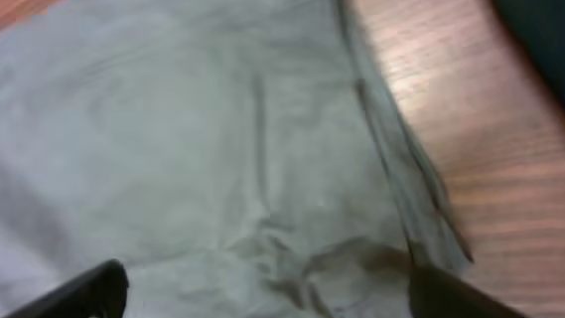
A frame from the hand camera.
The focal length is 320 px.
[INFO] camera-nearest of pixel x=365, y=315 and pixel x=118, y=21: Pixel x=365, y=315.
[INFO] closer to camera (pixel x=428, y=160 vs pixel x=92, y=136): Pixel x=428, y=160.
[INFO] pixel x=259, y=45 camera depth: 8 inches.
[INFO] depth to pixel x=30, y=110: 11 inches.
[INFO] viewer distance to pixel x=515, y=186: 6 inches.
